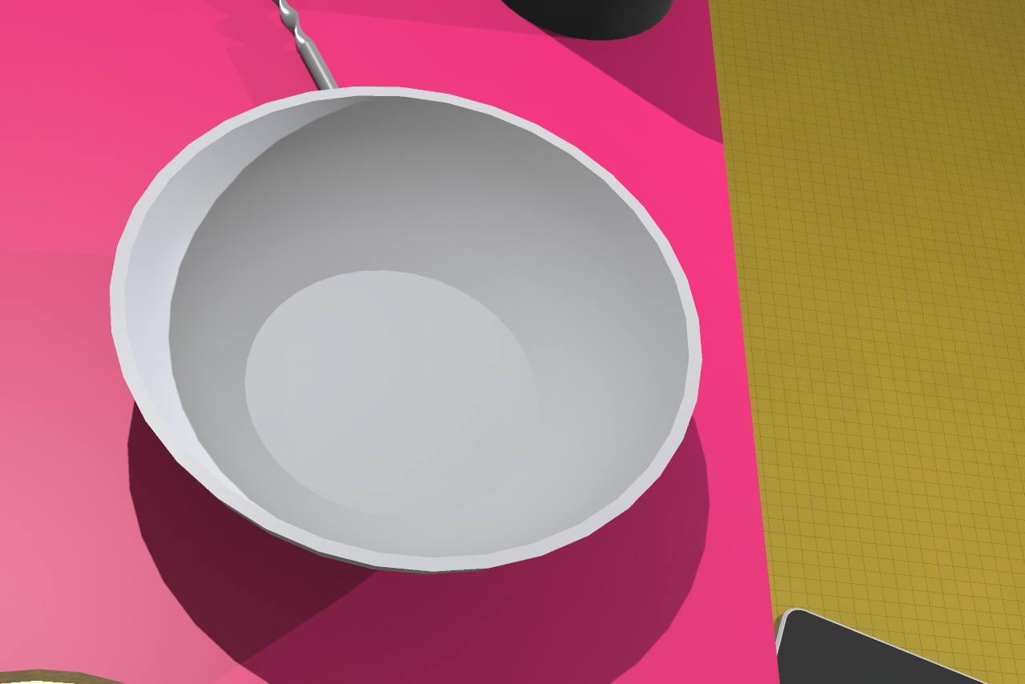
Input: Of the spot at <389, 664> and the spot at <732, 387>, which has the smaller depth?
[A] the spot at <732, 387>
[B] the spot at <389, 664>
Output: B
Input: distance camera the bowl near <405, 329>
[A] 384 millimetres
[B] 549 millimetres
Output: A
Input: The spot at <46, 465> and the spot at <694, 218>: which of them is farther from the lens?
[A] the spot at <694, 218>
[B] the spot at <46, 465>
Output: A
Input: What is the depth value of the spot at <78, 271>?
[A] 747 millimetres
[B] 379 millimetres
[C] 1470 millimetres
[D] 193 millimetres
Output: B
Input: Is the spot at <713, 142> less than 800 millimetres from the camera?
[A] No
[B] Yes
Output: B
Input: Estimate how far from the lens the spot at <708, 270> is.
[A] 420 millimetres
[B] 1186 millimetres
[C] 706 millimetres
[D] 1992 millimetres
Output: A
